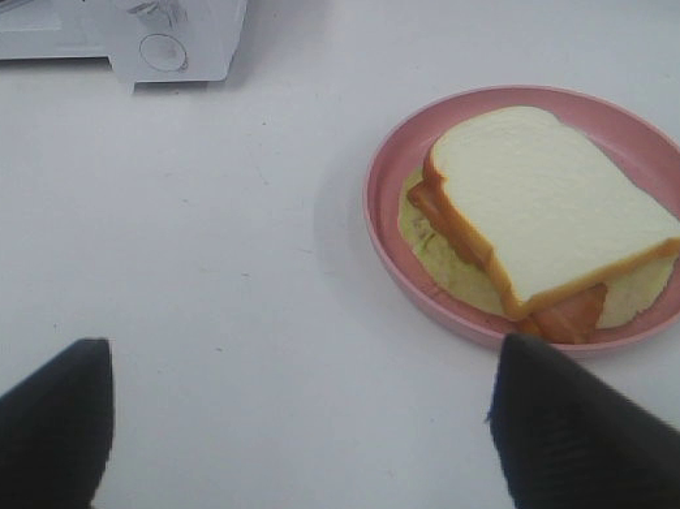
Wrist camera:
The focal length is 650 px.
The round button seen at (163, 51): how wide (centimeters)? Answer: 3.5
